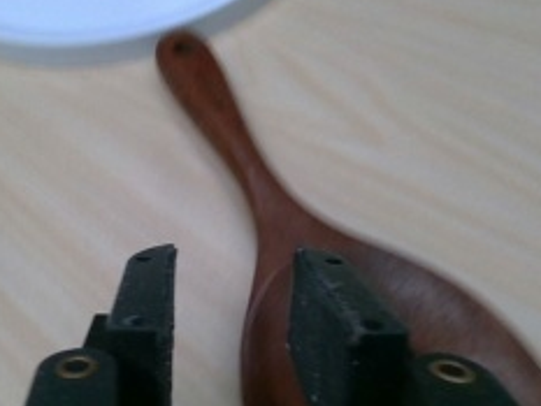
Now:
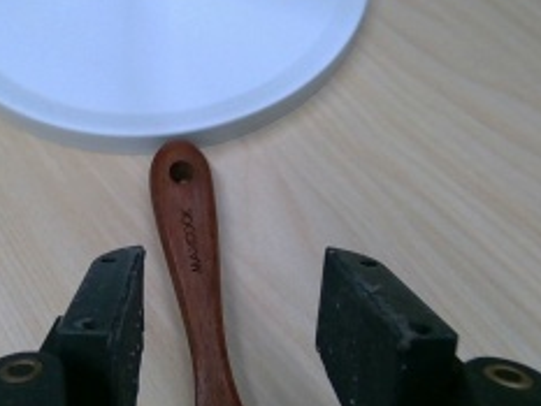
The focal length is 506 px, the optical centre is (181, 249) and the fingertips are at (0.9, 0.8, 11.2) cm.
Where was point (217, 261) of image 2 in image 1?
[235, 106]
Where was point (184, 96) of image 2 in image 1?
out of view
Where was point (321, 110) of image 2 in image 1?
out of view
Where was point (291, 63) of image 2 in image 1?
out of view
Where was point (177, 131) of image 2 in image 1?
[167, 24]
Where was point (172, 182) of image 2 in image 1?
[176, 55]
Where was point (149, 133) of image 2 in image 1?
[143, 30]
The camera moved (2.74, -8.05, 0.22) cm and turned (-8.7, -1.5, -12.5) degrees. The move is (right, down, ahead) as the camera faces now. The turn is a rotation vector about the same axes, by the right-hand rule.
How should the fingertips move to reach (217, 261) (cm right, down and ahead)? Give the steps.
Match in image 1: (235, 106)
Lens distortion: small
Corrected for the turn = (235, 106) rotated by (8.7, 1.5, 12.5) degrees = (292, 36)
Shift in y = 36 − 261 = -225 px
Pixels from centre = 36 − 249 = -213 px
Depth = (focal length × move down − pixels from centre × move ahead) / shift = (506 × (-8.05) − (-213) × 0.22) / (-225) = (-4073.3 − (-46.86)) / (-225) = -4026.44 / (-225) = 17.9 cm
Right of the camera = (x − centre x) × depth / focal length = (217 − 181) × 17.9 / 506 = 1.3 cm
Down from the camera = (y − centre y) × depth / focal length = (261 − 249) × 17.9 / 506 = 0.4 cm
Offset = (right, down, depth) − fingertips = (1.3, 0.4, 17.9) − (0.9, 0.8, 11.2) = (0.4, -0.4, 6.7) cm
Would the fingertips close on that exact spot? no
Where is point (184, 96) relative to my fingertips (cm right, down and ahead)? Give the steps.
Match in image 1: out of view, so can't triangulate
Estimated depth ≈ 20.5 cm
Right of the camera = (x − centre x) × depth / focal length = (184 − 181) × 20.5 / 506 = 0.1 cm
Down from the camera = (y − centre y) × depth / focal length = (96 − 249) × 20.5 / 506 = -6.2 cm
Offset = (right, down, depth) − fingertips = (0.1, -6.2, 20.5) − (0.9, 0.8, 11.2) = (-0.8, -7.0, 9.3) cm
Would the fingertips close on that exact spot? no
